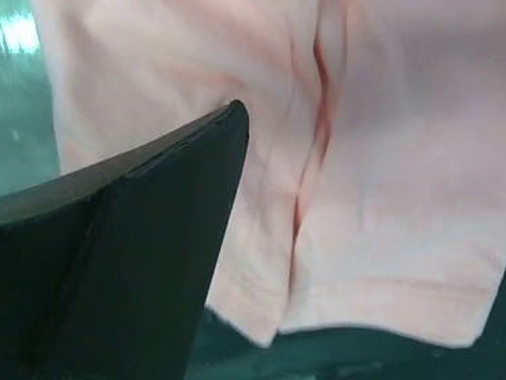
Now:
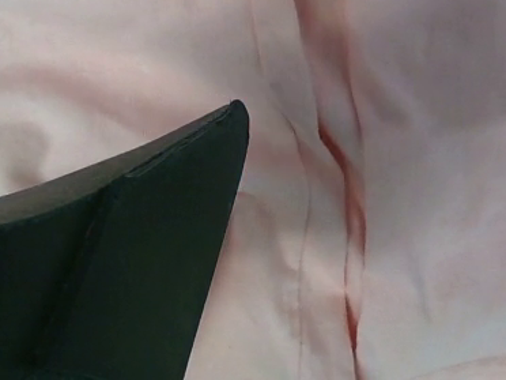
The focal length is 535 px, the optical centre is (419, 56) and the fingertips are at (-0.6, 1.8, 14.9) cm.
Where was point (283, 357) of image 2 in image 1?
[234, 229]
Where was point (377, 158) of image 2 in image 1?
[353, 83]
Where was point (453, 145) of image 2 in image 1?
[417, 89]
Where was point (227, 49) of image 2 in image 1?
out of view
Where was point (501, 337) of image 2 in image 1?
[416, 262]
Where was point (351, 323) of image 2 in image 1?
[297, 216]
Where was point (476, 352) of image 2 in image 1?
[393, 270]
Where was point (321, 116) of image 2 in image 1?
[318, 38]
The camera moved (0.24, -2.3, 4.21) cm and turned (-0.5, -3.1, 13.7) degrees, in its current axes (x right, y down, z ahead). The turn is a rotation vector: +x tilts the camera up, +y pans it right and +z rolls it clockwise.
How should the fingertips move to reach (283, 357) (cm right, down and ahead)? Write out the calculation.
In image 1: (234, 229)
Lens distortion: small
Without the rotation = (234, 229) rotated by (0.5, 3.1, -13.7) degrees = (311, 256)
Disparity in y = 256 − 357 = -101 px
Pixels from centre = 256 − 56 = 200 px
Depth = (focal length × move down − pixels from centre × move ahead) ÷ disparity = (535 × (-2.3) − 200 × 4.21) ÷ (-101) = (-1230.5 − 842) ÷ (-101) = -2072.5 ÷ (-101) = 20.5 cm
Right of the camera ≈ -5.3 cm
Down from the camera ≈ 11.7 cm
From the fingertips = (right, down, depth) − fingertips = (-5.3, 11.7, 20.5) − (-0.6, 1.8, 14.9) = (-4.7, 9.9, 5.6) cm
Would the fingertips close on that exact spot? no
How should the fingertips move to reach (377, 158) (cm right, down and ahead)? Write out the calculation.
In image 1: (353, 83)
Lens distortion: small
Without the rotation = (353, 83) rotated by (0.5, 3.1, -13.7) degrees = (390, 90)
Disparity in y = 90 − 158 = -68 px
Pixels from centre = 90 − 56 = 34 px
Depth = (focal length × move down − pixels from centre × move ahead) ÷ disparity = (535 × (-2.3) − 34 × 4.21) ÷ (-68) = (-1230.5 − 143.14) ÷ (-68) = -1373.64 ÷ (-68) = 20.2 cm
Right of the camera = (x − centre x) × depth ÷ focal length = (377 − 419) × 20.2 ÷ 535 = -1.6 cm
Down from the camera = (y − centre y) × depth ÷ focal length = (158 − 56) × 20.2 ÷ 535 = 3.9 cm
From the fingertips = (right, down, depth) − fingertips = (-1.6, 3.9, 20.2) − (-0.6, 1.8, 14.9) = (-1.0, 2.1, 5.3) cm
Would the fingertips close on that exact spot? no
